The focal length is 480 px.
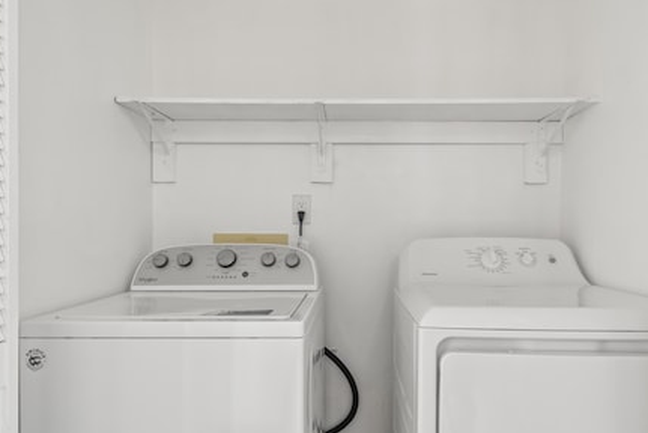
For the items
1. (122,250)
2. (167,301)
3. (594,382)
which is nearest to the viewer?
(594,382)

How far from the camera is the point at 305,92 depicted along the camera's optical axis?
209 cm

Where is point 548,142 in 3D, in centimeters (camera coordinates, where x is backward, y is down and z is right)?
(-196, -31, 94)

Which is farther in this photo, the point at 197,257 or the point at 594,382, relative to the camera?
the point at 197,257

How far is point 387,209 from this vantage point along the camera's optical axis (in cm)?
206

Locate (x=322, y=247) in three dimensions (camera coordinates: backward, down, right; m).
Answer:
(-2.07, 0.13, 0.00)

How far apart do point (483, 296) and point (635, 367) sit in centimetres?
41

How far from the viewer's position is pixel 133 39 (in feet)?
6.37

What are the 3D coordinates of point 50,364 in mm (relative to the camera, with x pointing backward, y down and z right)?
(-1201, 360, -661)

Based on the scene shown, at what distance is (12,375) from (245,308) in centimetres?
56

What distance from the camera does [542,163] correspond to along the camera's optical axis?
199 cm

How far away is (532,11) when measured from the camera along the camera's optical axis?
2.01 m

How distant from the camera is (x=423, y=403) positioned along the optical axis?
1.18m

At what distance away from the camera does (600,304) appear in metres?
1.24

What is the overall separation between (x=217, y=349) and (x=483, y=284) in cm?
100

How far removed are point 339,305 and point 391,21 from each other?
4.09 feet

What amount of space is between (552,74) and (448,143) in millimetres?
531

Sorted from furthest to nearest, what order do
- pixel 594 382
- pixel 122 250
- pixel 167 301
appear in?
pixel 122 250
pixel 167 301
pixel 594 382

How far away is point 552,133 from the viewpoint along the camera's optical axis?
192 centimetres

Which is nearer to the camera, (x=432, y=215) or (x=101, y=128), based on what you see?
(x=101, y=128)

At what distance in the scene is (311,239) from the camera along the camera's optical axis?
81.8 inches

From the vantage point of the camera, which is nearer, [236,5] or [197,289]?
[197,289]

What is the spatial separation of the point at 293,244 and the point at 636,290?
128 centimetres
